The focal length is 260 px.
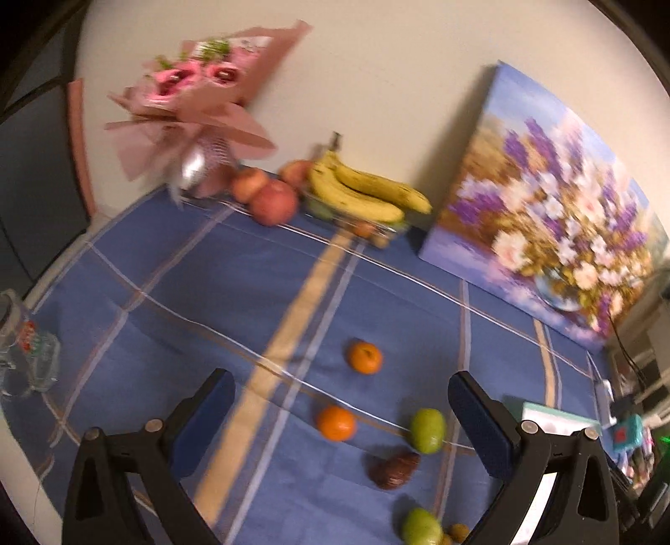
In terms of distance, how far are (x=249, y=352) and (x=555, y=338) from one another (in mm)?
588

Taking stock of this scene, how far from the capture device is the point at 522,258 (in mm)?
377

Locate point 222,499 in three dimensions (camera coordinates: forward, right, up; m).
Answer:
(0.162, -0.107, -0.188)

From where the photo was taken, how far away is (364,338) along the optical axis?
1.017 ft

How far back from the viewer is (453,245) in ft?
1.34

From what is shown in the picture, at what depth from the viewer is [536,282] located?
1.275 ft

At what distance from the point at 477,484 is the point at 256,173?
57.0 centimetres

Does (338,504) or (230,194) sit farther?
(230,194)

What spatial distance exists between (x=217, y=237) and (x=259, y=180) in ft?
0.39

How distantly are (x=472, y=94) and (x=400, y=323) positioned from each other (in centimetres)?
40.8

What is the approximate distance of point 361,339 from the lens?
308 millimetres

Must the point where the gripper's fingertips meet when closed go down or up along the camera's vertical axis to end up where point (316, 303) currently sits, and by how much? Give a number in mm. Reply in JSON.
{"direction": "up", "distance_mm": 24}

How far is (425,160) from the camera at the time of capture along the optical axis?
403 millimetres

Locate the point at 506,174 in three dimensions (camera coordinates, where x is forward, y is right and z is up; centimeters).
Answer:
(31.3, 26.9, 19.2)

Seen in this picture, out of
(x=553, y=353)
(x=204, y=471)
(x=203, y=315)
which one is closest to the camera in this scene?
(x=204, y=471)

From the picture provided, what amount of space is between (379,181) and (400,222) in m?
0.08

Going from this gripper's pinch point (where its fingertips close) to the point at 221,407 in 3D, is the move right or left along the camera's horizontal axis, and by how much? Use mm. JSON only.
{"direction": "left", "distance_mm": 47}

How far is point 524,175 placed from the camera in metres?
0.30

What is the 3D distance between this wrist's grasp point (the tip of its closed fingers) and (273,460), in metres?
0.15

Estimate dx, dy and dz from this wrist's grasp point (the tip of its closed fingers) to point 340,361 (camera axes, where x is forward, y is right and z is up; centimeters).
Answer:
(15.3, 0.2, -4.1)

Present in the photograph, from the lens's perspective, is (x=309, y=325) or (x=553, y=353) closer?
(x=309, y=325)

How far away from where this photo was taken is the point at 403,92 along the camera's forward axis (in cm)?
32.8

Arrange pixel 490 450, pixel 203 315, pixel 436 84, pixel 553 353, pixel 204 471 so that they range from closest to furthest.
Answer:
pixel 490 450
pixel 204 471
pixel 203 315
pixel 436 84
pixel 553 353

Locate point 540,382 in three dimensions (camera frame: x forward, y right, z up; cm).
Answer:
(32.0, 34.5, -14.9)

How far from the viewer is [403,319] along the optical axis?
342 millimetres

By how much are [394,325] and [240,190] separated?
0.33 meters
